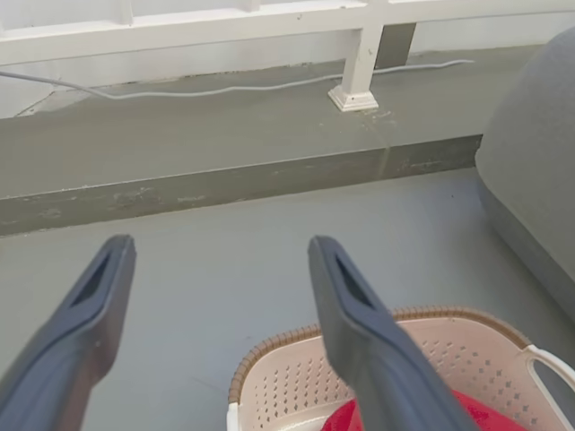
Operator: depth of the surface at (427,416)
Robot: 2.7in.
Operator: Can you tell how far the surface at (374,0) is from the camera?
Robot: 28.5in.
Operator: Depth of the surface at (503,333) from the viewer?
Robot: 17.6in.
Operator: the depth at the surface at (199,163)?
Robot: 27.2in.
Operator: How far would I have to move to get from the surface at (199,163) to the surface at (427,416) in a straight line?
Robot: 25.7in.
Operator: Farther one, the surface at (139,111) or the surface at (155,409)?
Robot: The surface at (139,111).
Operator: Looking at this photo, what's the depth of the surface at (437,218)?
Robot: 29.8in.
